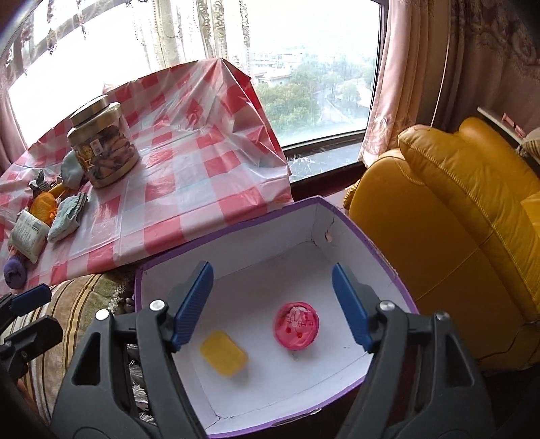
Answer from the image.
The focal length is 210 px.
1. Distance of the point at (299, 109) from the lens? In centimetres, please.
Approximately 113.8 cm.
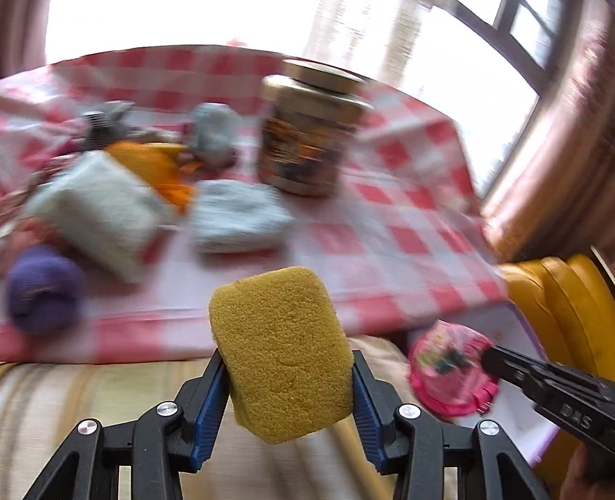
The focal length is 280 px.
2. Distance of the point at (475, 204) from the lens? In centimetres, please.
Approximately 44.5 cm.
